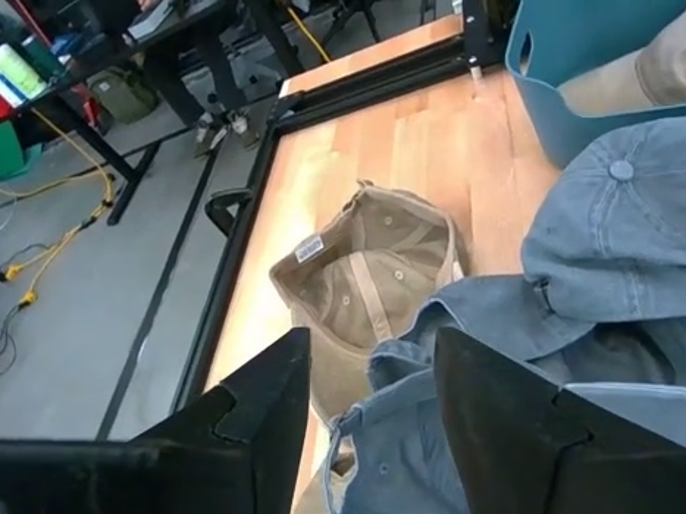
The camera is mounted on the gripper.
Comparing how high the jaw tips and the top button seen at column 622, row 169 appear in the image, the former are lower.
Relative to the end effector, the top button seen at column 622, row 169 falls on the right.
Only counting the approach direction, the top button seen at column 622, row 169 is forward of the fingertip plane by 25 cm.
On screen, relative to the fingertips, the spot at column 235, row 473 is lower.
